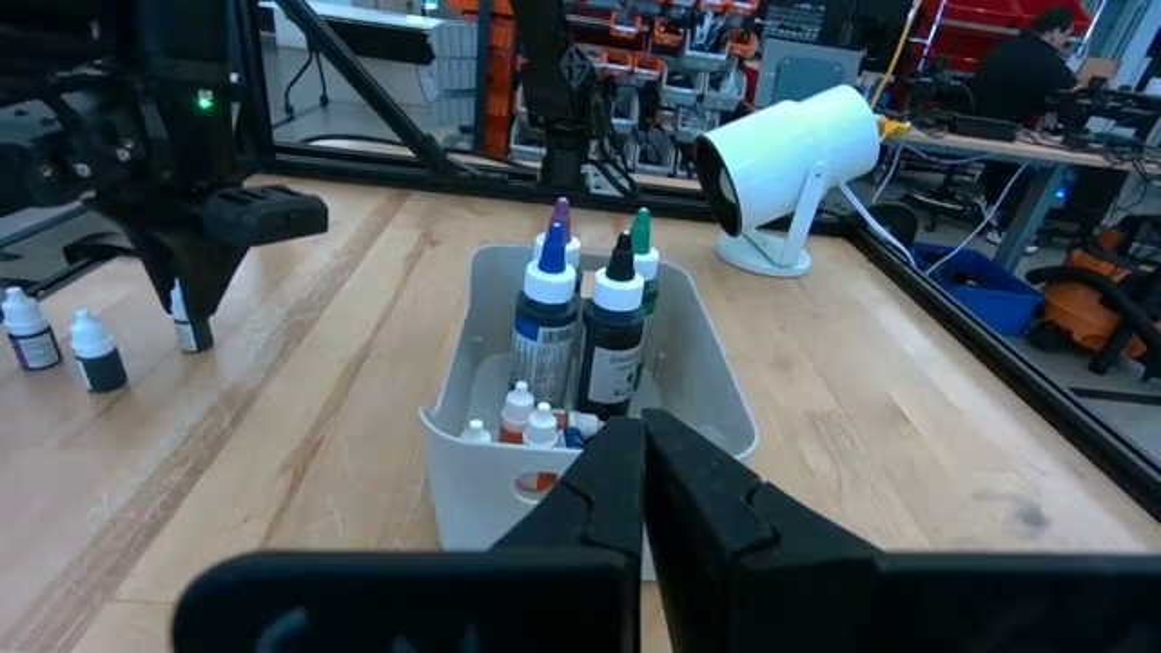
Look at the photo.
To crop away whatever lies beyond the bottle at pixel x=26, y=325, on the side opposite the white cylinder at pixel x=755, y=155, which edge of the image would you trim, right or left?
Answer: left
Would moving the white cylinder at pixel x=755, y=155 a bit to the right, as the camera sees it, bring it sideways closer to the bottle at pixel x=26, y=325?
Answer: no
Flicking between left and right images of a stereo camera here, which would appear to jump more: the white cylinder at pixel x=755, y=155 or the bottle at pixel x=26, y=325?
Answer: the bottle
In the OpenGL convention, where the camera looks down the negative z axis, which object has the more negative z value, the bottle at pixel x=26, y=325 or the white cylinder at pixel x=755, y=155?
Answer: the white cylinder
